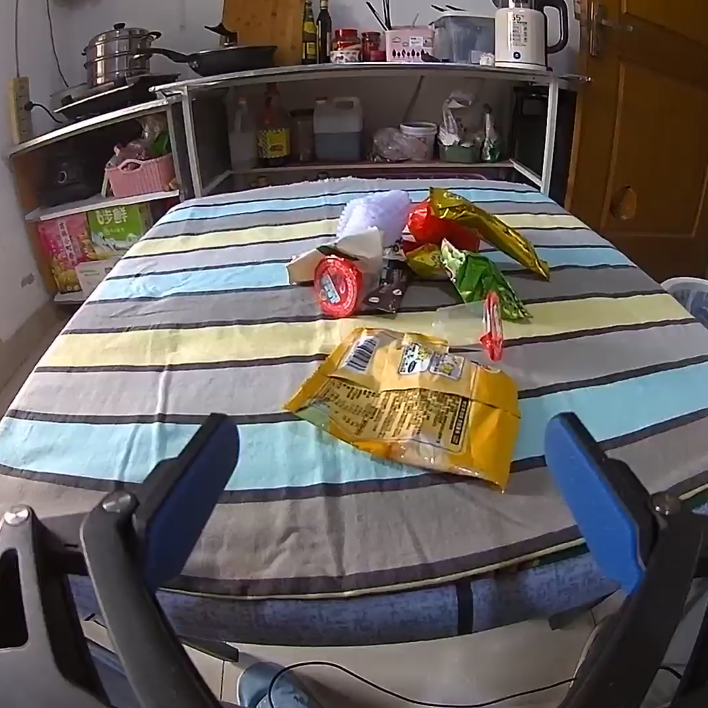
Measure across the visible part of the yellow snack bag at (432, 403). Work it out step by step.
True size ≈ 12.3 cm
Endpoints: (313, 372), (518, 426)
Size in pixels = sqrt((518 - 313)^2 + (426 - 372)^2) = 212 px
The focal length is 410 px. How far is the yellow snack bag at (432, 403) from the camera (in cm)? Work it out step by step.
Distance from the camera = focal length * true size / size in pixels = 410 * 12.3 / 212 = 23.8 cm
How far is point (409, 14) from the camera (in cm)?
101.7
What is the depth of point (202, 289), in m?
0.350
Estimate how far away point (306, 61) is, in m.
1.184
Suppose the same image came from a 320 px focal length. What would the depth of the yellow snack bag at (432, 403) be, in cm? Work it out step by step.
Distance from the camera = focal length * true size / size in pixels = 320 * 12.3 / 212 = 18.6 cm
